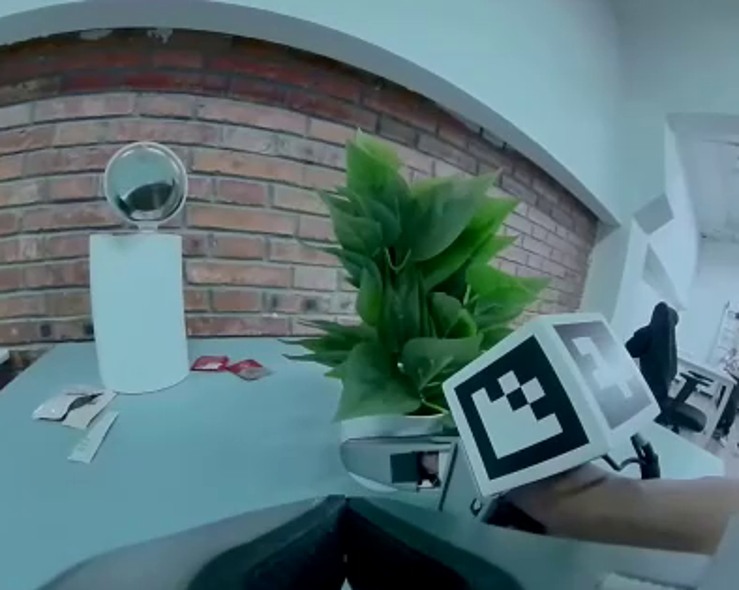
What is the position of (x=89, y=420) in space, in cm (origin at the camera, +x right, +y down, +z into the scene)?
(-31.8, 12.5, 20.9)

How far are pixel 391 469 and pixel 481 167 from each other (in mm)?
940

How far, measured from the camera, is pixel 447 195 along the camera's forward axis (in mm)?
197

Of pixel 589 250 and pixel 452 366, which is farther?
pixel 589 250

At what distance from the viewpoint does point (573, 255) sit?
1.263m

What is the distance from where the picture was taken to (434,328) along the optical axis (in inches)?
7.99

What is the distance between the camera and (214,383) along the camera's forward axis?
36.7cm

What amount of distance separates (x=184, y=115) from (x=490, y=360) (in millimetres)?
681

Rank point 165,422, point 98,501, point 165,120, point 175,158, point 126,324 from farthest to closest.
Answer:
point 165,120, point 175,158, point 126,324, point 165,422, point 98,501

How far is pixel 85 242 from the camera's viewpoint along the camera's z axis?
0.412m

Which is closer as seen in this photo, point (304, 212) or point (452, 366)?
point (452, 366)

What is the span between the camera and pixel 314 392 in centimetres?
39.1

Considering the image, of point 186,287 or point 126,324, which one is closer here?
point 126,324

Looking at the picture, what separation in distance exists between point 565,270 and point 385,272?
1380 mm

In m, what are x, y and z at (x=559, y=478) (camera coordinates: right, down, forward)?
(0.092, 0.080, 0.102)

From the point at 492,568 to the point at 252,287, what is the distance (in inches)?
24.76

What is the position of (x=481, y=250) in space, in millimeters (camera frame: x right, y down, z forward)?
(79, -34, 202)

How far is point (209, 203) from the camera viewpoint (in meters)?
0.533

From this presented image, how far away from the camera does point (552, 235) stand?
3.726ft

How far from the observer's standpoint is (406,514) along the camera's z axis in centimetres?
7.5

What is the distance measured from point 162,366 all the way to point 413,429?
0.342 meters

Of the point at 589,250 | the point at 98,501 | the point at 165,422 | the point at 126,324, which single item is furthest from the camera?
the point at 589,250
